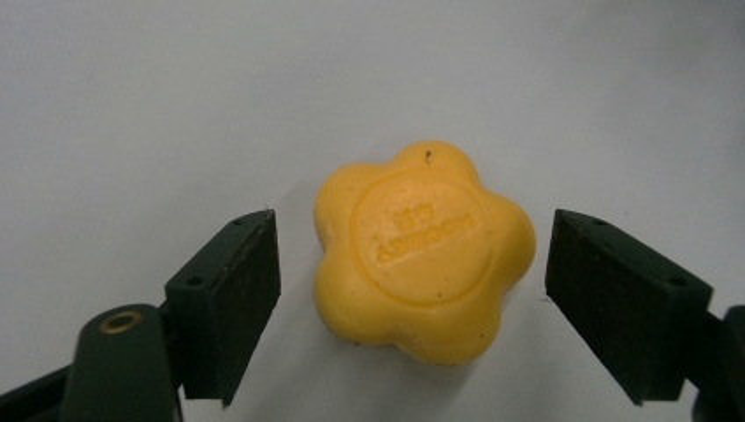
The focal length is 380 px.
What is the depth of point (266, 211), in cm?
9.2
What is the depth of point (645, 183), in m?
0.143
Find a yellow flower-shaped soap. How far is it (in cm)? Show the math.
Location: (427, 240)
Opposite edges: (315, 217), (520, 277)
Size in pixels = √((520 − 315)² + (277 − 217)²) = 214 px
Physical size ≈ 5.8 cm
Distance = focal length × physical size / size in pixels = 380 × 5.8 / 214 = 10.3 cm
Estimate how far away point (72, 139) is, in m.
0.149
